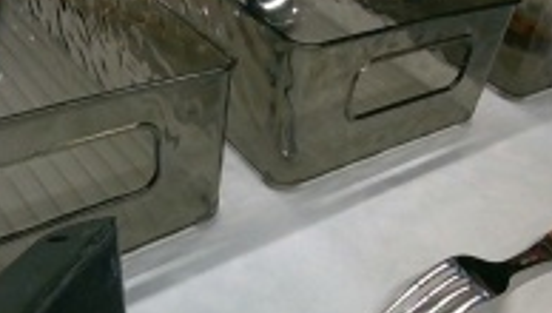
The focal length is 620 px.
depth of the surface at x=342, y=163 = 31.0 cm.
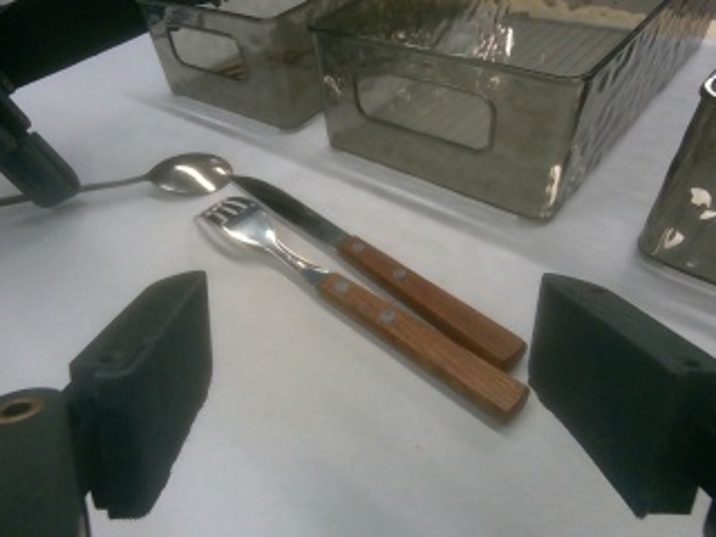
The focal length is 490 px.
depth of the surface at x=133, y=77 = 43.3 cm.
